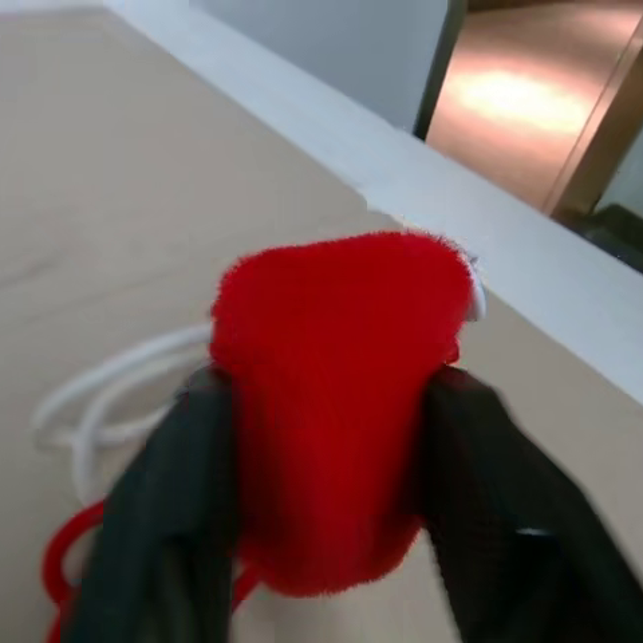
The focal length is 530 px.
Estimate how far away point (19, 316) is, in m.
0.193
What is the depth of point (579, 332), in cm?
21.7
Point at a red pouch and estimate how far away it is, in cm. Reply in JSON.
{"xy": [334, 417], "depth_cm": 7.4}
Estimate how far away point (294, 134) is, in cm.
32.6
